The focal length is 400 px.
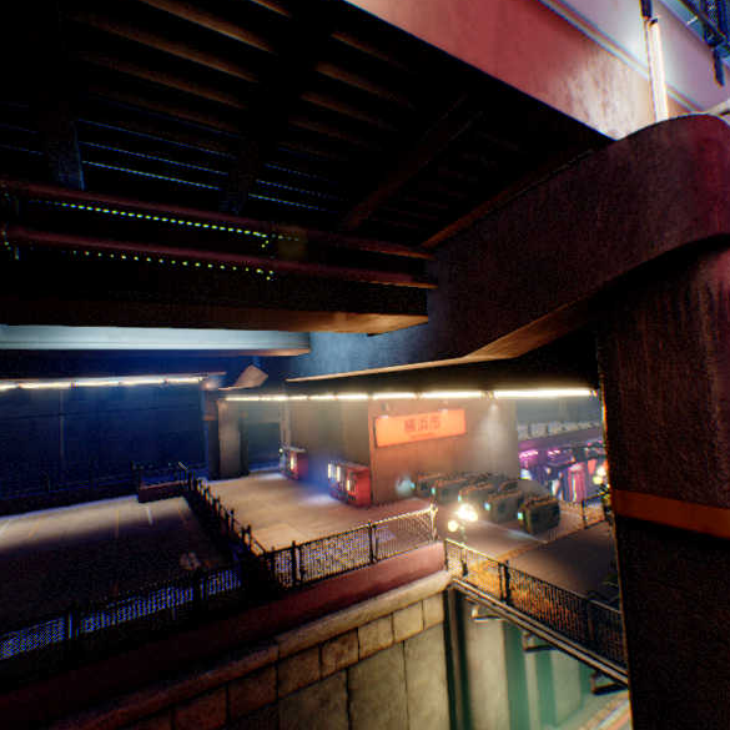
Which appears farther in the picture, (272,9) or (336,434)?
(336,434)

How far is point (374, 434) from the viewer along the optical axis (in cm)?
2185

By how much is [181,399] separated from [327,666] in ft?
110

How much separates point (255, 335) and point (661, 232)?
371 inches

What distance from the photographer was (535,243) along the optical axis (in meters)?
5.47

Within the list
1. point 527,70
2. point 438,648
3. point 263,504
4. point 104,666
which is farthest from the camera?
point 263,504

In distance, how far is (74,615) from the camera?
28.5ft

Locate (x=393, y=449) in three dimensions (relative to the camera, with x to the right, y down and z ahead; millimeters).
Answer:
(1631, 4779, 22574)

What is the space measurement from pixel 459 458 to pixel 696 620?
20.9 metres

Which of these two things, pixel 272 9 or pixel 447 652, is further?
pixel 447 652

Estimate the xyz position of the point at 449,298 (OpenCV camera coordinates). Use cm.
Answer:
(148, -116, 694)

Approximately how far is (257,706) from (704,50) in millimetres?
16337

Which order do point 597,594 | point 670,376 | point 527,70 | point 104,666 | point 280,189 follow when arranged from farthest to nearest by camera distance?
point 597,594 → point 104,666 → point 280,189 → point 670,376 → point 527,70

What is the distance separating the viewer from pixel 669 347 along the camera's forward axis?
15.2 feet

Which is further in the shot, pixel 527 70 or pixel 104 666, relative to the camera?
pixel 104 666

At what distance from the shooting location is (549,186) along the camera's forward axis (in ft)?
17.3

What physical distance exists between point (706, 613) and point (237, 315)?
23.2ft

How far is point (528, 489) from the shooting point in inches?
851

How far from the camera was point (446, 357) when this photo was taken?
7.05m

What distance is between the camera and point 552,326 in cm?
602

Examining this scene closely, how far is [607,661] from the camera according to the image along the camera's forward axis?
909cm

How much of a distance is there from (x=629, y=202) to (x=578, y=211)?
0.60 metres

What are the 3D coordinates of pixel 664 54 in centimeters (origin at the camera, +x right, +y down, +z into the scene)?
(423, -439, 555)
